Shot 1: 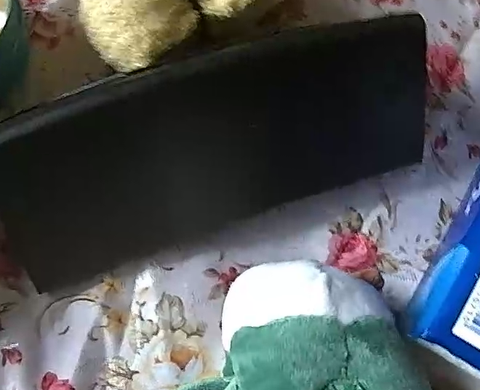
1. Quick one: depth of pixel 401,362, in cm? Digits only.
13.6
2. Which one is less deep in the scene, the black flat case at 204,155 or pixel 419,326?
pixel 419,326
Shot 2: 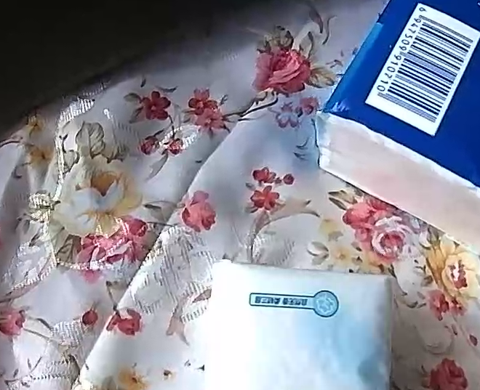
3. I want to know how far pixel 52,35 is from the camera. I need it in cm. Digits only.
18.1
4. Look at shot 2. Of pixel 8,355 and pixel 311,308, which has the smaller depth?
pixel 311,308
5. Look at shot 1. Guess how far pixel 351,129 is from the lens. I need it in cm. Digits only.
20.2
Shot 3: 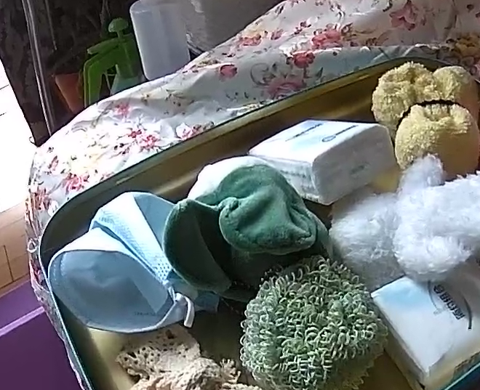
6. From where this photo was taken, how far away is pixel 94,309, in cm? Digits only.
25.9
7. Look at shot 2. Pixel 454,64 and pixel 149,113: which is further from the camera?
pixel 149,113
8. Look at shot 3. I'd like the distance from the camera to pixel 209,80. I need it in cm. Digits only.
40.6
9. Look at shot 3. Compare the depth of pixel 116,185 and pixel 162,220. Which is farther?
pixel 116,185
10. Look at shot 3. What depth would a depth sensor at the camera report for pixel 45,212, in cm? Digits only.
41.7
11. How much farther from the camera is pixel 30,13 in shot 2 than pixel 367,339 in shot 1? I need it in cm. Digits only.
3.4
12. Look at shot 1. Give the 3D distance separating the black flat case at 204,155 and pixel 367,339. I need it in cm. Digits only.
8.5
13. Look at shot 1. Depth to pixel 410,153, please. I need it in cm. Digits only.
21.7
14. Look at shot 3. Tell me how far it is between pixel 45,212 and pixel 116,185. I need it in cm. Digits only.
13.4
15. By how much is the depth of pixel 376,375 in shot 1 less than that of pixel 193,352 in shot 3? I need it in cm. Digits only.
10.9
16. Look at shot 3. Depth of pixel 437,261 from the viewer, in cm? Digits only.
23.2
